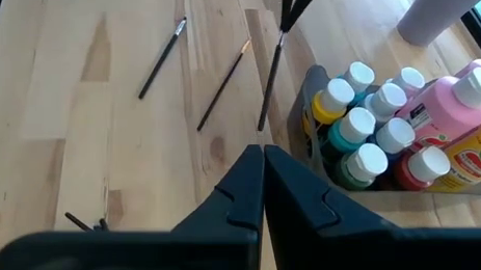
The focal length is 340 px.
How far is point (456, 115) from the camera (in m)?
0.275
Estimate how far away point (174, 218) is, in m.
0.318
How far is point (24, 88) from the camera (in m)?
0.358
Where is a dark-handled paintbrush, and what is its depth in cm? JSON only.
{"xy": [245, 46], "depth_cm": 45.6}
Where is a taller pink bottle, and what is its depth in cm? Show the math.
Pixel: (444, 112)
Endpoints: (435, 81), (466, 132)
Apparent span = √((466 − 435)² + (132 − 81)²) = 60 px
True span ≈ 4.9 cm
Depth = focal length × true span / apparent span = 340 × 4.9 / 60 = 27.8 cm
